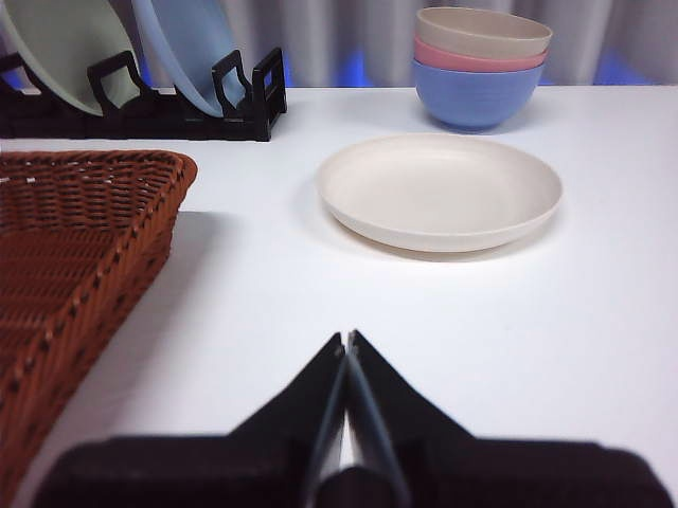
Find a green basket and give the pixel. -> There isn't a green basket in this view.
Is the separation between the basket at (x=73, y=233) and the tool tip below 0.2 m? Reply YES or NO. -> NO
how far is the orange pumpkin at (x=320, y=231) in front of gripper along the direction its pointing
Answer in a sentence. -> The camera can't see the orange pumpkin from here.
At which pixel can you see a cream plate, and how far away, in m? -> (x=439, y=191), 0.425 m
